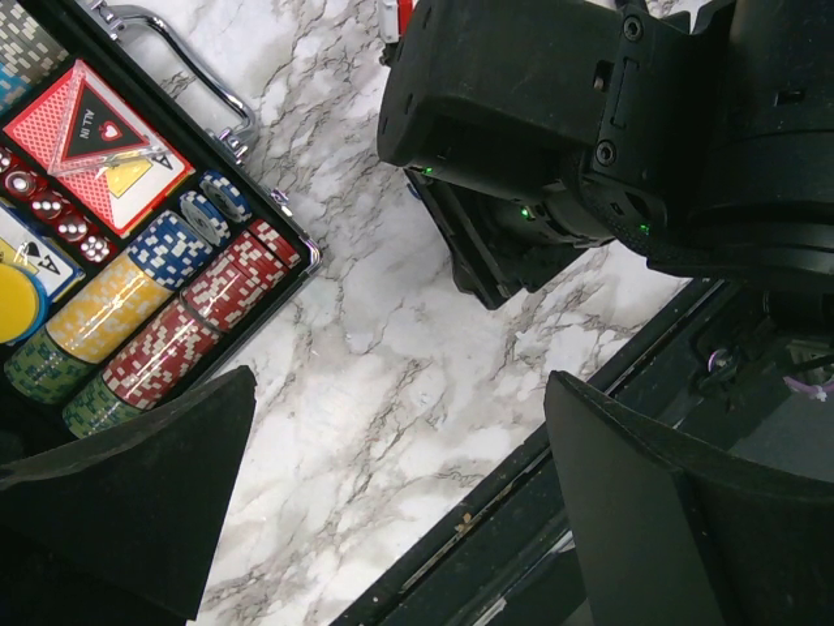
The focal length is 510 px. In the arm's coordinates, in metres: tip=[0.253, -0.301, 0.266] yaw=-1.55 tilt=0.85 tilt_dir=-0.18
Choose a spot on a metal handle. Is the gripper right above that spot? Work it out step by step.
Metal handle: at (114, 26)
Spot straight below the gripper: (341, 329)
Gap right in the picture ≈ -0.142 m
Gap up in the picture ≈ 0.196 m
Picture right, in the arm's axes = (cos(yaw), sin(yaw)) = (cos(-1.55), sin(-1.55)) = (0.021, -1.000)
Picture up, in the arm's axes = (-sin(yaw), cos(yaw)) = (1.000, 0.021)
Move = gap right × picture right + gap up × picture up = -0.142 × (0.021, -1.000) + 0.196 × (1.000, 0.021) = (0.193, 0.146) m
Target = tip + move = (0.253, -0.301) + (0.193, 0.146) = (0.446, -0.155) m
Distance to move = √(0.193² + 0.146²) = 0.242 m
Lined up (within 0.02 m)? 0.242 ≥ 0.02, so no
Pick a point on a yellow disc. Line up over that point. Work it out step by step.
Yellow disc: at (18, 294)
Spot straight below the gripper: (341, 329)
Gap right in the picture ≈ -0.200 m
Gap up in the picture ≈ 0.029 m
Picture right, in the arm's axes = (cos(yaw), sin(yaw)) = (cos(-1.55), sin(-1.55)) = (0.021, -1.000)
Picture up, in the arm's axes = (-sin(yaw), cos(yaw)) = (1.000, 0.021)
Move = gap right × picture right + gap up × picture up = -0.200 × (0.021, -1.000) + 0.029 × (1.000, 0.021) = (0.025, 0.201) m
Target = tip + move = (0.253, -0.301) + (0.025, 0.201) = (0.278, -0.100) m
Distance to move = √(0.025² + 0.201²) = 0.203 m
Lined up before moving (within 0.02 m)? 0.203 ≥ 0.02, so no
